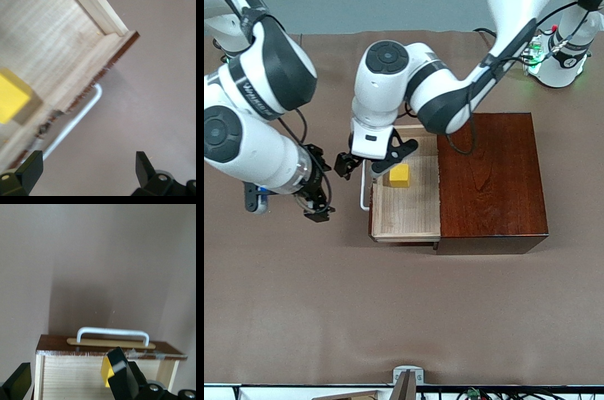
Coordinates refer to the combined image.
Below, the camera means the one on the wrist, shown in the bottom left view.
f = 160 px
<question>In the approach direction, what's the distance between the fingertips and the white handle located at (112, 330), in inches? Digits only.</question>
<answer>7.5</answer>
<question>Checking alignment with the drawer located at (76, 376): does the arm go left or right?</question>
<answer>left</answer>
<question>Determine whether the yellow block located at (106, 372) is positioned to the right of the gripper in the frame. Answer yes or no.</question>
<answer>Yes.</answer>
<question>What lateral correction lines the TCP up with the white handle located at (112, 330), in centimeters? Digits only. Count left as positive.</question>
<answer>-6.1</answer>
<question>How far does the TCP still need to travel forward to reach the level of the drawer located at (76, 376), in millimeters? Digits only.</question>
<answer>222</answer>
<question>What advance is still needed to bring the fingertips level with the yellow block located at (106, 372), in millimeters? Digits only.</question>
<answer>142</answer>
